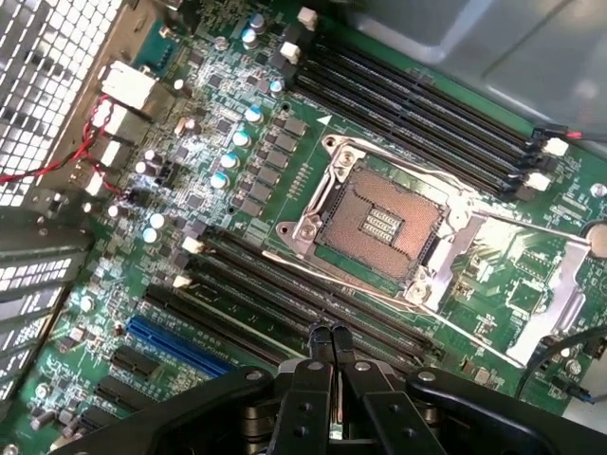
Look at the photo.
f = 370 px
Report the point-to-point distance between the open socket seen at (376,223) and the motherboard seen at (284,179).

0.06 m.

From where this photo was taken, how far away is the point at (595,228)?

0.20 m.

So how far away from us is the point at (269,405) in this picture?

0.10 m.

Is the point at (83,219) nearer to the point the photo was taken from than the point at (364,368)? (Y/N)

N.

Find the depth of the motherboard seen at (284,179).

0.21 m.

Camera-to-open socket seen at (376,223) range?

0.21 m.

